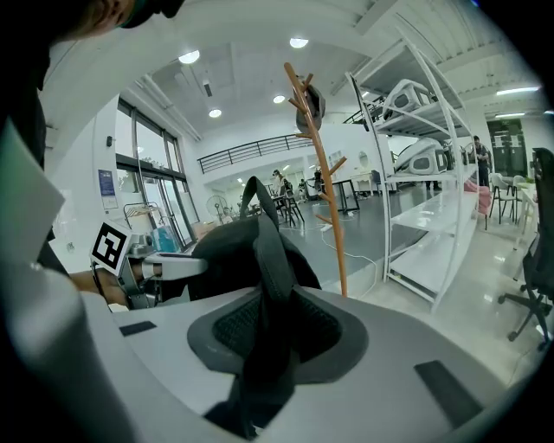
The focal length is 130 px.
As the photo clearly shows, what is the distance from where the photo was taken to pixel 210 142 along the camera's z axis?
17.135ft

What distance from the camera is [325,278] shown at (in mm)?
1120

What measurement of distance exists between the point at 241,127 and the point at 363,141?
5214 millimetres

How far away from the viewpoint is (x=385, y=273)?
104.9 cm

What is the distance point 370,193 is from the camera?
3.745 m

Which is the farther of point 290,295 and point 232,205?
point 232,205

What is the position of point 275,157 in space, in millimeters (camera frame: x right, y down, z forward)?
(-152, -3060, 5820)

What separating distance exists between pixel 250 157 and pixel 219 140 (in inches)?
69.11

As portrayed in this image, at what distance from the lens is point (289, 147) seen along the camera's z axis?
5.845 metres

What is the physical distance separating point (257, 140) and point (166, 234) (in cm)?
571.2

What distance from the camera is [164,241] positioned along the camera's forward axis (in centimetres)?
146.0

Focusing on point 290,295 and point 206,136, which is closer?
point 290,295

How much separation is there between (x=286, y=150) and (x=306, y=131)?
241.16 inches

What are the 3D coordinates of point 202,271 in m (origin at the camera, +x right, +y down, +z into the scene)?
(-0.124, 0.080, 0.189)

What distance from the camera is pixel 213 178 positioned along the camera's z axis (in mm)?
5606

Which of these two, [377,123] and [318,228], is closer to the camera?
[377,123]

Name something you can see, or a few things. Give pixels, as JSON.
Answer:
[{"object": "wide black strap", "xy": [269, 260]}]

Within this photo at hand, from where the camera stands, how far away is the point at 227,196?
19.600 feet
